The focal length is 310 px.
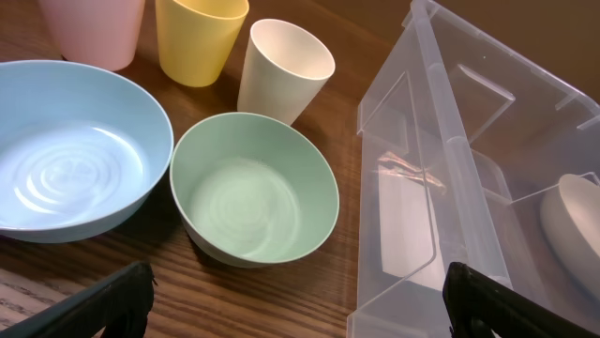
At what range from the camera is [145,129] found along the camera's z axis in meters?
0.215

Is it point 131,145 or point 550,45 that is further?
point 550,45

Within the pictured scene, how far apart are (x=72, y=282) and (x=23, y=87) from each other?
0.124 meters

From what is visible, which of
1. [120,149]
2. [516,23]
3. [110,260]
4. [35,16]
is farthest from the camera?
[516,23]

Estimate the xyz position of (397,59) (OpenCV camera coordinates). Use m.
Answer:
(0.094, -0.108, 0.298)

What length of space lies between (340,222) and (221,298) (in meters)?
0.120

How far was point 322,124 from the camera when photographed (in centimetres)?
34.1

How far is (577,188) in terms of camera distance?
1.135ft

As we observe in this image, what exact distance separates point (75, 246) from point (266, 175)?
5.52 inches

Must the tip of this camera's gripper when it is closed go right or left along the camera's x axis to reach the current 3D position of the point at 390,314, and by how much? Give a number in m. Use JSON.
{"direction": "right", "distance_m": 0.054}

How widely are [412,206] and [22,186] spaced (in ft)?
0.803

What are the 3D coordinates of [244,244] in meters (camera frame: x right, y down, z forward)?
(-0.042, 0.054, 0.221)

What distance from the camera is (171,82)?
0.285 m

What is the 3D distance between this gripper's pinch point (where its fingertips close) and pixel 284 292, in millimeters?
131

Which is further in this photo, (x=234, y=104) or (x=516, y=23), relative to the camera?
(x=516, y=23)

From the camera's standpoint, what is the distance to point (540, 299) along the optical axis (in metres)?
0.319

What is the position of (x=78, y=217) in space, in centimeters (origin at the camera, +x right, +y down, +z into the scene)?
(-13.8, 2.9, 18.6)

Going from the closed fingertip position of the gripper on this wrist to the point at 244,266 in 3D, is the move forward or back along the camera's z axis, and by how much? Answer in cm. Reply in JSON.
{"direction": "forward", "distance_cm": 10.1}

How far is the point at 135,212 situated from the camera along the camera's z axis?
0.204 m

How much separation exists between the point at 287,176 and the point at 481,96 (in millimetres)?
282

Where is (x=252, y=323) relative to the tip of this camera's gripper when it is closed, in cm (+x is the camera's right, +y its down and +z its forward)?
(-3.1, 6.5, 10.0)

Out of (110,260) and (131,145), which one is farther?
(131,145)

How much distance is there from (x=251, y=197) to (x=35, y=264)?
137mm

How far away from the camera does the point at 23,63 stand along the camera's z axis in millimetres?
182

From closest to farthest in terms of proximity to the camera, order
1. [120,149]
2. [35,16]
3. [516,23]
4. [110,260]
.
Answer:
1. [110,260]
2. [120,149]
3. [35,16]
4. [516,23]

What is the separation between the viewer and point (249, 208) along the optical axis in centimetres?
23.9

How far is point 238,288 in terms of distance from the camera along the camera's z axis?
204 millimetres
